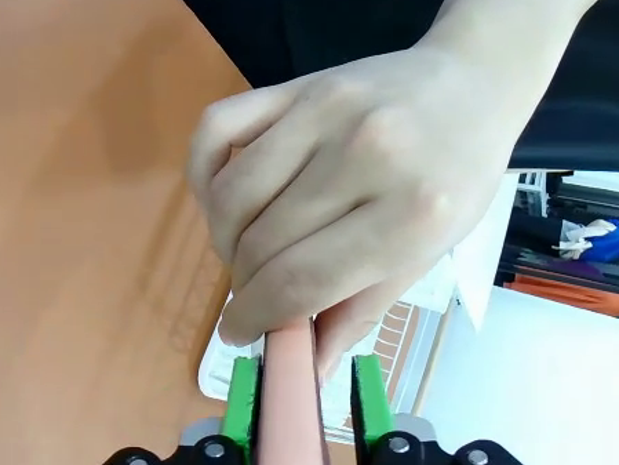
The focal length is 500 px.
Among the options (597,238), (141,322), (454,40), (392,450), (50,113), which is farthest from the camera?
(597,238)

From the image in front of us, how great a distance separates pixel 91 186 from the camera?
375 mm

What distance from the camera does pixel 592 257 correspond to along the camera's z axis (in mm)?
3048

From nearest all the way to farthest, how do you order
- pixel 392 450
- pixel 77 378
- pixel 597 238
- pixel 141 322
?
1. pixel 392 450
2. pixel 77 378
3. pixel 141 322
4. pixel 597 238

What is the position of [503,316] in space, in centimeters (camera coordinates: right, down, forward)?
(72.5, 30.8, 175.0)

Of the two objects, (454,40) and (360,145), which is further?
(454,40)

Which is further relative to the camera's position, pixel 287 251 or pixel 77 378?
pixel 77 378

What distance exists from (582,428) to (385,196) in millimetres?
1735

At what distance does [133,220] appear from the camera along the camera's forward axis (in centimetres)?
41.6

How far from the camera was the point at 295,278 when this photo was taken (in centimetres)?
17.3

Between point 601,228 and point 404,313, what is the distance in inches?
107.90

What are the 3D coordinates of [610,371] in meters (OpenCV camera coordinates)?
(1.080, 0.488, 1.520)

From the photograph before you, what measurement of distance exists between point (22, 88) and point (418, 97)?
0.284 m

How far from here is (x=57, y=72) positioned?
330 mm

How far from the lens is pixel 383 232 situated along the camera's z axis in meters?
0.170

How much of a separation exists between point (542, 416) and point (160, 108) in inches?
64.71

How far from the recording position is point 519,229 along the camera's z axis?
11.093 feet

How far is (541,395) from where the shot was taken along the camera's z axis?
5.159 feet

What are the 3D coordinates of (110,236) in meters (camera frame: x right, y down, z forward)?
(-0.167, 0.003, 0.399)

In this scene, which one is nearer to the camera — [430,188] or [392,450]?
[392,450]

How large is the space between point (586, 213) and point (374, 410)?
13.901 feet

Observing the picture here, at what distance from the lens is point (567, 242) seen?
3.108 meters

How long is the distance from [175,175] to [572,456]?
164.4cm
